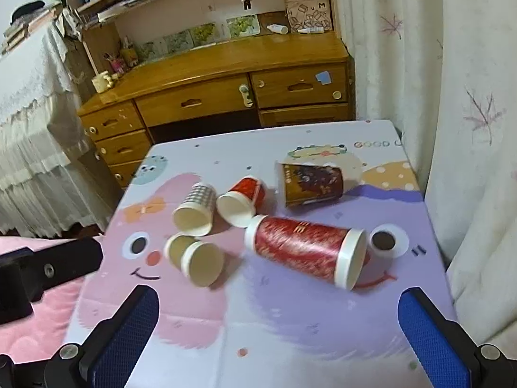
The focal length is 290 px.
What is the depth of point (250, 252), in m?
0.520
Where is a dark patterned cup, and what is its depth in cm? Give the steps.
Position in the image: (311, 184)
Edges: (311, 164), (316, 204)
Apparent size = sqrt((316 - 311)^2 + (204 - 164)^2) = 40 px
Real size: about 7.4 cm
Depth = focal length * real size / apparent size = 290 * 7.4 / 40 = 53.6 cm
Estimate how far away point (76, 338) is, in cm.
43.5
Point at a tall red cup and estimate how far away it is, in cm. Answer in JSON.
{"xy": [304, 247], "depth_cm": 41.7}
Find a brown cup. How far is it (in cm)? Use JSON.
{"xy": [197, 259], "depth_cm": 44.7}
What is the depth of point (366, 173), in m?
0.612
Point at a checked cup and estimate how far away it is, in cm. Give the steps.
Position in the image: (197, 206)
Edges: (178, 205), (214, 214)
Apparent size = sqrt((214 - 178)^2 + (214 - 205)^2) = 37 px
Real size: about 7.0 cm
Depth = focal length * real size / apparent size = 290 * 7.0 / 37 = 54.9 cm
